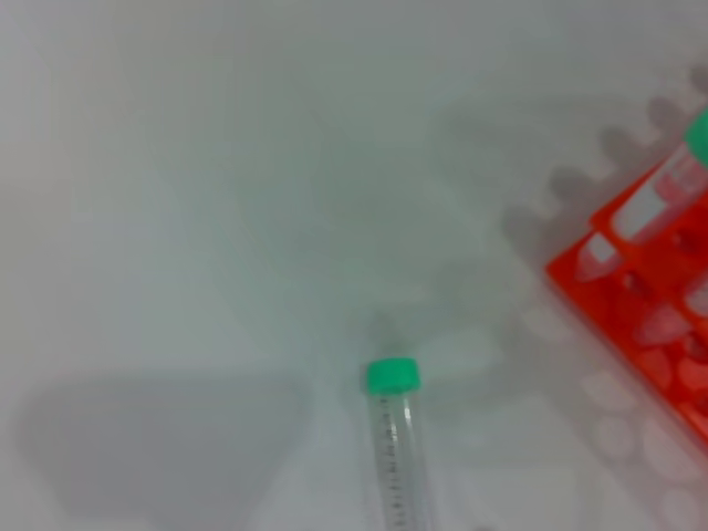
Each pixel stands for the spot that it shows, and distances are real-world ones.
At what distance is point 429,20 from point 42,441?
0.274m

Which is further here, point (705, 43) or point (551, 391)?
point (705, 43)

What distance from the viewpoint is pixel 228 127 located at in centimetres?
32.0

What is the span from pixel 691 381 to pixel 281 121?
215 mm

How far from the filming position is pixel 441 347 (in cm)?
28.9

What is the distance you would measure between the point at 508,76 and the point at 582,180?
2.67 inches

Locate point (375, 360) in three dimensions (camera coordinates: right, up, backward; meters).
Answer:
(0.012, -0.039, -0.283)

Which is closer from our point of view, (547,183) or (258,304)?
(258,304)

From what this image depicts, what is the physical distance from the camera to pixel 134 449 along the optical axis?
0.847ft

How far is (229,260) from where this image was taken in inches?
11.55

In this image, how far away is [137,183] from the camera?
0.303 metres

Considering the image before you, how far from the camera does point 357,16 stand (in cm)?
35.6

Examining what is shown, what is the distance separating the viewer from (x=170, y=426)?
0.263 meters

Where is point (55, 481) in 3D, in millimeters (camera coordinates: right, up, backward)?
(-107, -79, -251)

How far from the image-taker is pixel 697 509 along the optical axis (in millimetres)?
274

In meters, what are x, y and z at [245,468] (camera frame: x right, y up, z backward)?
(-0.039, -0.077, -0.260)

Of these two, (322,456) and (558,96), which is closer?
(322,456)

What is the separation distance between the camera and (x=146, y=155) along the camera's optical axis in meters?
0.309

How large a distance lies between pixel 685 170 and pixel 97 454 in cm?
22.7

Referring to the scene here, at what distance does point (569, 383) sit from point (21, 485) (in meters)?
0.220

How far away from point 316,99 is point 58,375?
0.566 feet

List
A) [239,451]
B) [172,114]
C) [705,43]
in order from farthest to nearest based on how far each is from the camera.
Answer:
[705,43] → [172,114] → [239,451]

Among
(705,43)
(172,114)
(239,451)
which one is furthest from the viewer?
(705,43)
